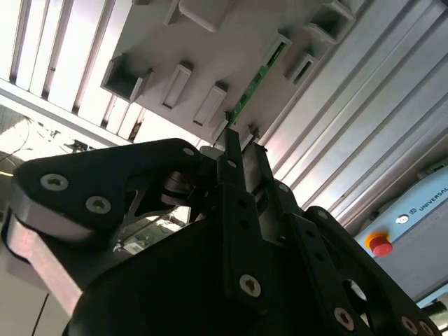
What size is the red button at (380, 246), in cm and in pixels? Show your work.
Physical size: about 3.0 cm
Endpoints: (376, 237), (385, 255)
Apparent size = sqrt((385 - 376)^2 + (255 - 237)^2) = 20 px
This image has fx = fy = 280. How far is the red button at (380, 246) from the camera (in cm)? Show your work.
Distance from the camera = focal length * physical size / apparent size = 280 * 3.0 / 20 = 42.0 cm
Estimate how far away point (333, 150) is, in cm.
38.3
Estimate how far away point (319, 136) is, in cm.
37.3
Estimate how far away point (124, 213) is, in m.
0.075
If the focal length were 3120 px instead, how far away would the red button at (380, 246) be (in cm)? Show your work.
Distance from the camera = focal length * physical size / apparent size = 3120 * 3.0 / 20 = 468.0 cm
